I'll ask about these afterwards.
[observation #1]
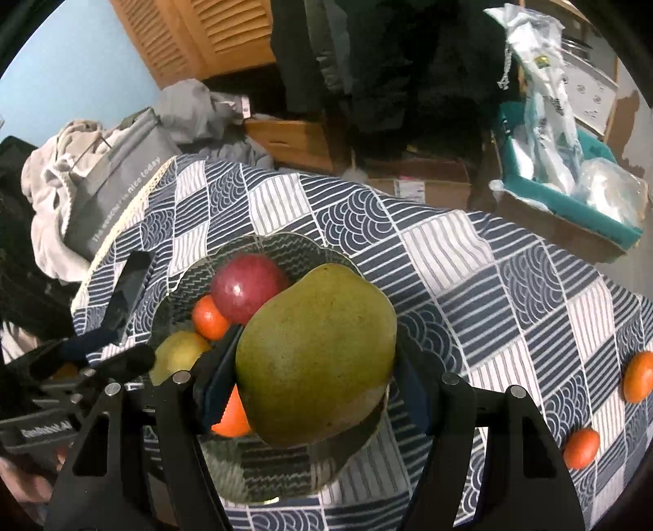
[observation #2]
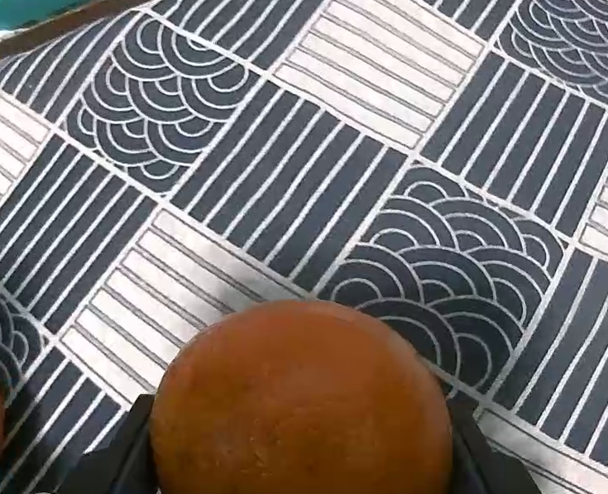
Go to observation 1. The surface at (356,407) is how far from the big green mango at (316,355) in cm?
distance from the big green mango at (316,355) to the surface at (356,407) is roughly 2.9 cm
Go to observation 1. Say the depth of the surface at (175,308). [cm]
Along the camera's viewing axis, the surface at (175,308) is 25.4 cm out.
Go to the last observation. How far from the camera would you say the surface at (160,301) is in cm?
From where the picture was taken, the surface at (160,301) is about 19.0 cm away.
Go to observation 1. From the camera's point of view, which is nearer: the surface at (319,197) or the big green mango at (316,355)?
Of the two, the surface at (319,197) and the big green mango at (316,355), the one nearest the camera is the big green mango at (316,355).
